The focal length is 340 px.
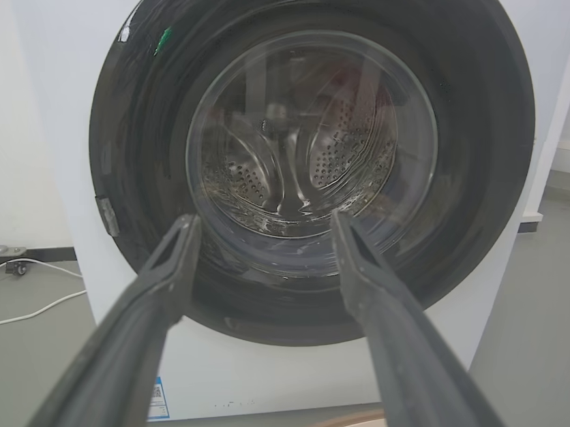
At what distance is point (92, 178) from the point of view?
353mm

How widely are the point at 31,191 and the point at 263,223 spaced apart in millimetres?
879

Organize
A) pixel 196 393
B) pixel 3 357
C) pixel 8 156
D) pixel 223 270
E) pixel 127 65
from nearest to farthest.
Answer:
pixel 127 65 → pixel 223 270 → pixel 196 393 → pixel 3 357 → pixel 8 156

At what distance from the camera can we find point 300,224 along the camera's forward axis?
490mm

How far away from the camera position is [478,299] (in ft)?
1.74

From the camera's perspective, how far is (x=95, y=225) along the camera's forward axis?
0.40 meters

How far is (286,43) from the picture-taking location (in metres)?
0.35

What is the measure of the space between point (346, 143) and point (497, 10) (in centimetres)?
20.8

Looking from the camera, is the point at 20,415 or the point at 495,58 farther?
the point at 20,415

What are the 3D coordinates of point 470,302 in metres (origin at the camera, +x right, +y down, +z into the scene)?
(0.289, 0.140, 0.530)

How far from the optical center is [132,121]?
0.34 metres

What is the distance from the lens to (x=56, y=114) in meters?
0.34

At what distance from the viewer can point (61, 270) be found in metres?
1.03

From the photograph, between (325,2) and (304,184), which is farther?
(304,184)

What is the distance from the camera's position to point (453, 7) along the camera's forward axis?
0.31 metres

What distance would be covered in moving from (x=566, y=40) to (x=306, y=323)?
1.520 feet

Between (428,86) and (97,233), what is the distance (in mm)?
426

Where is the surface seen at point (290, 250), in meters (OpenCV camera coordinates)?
(0.008, 0.053, 0.488)

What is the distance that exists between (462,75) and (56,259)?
4.011ft

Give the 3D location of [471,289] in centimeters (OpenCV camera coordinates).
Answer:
(28.5, 11.7, 51.8)

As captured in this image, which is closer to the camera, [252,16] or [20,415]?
[252,16]

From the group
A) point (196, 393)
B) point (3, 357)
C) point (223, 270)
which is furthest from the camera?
point (3, 357)

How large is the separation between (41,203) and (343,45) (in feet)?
3.39
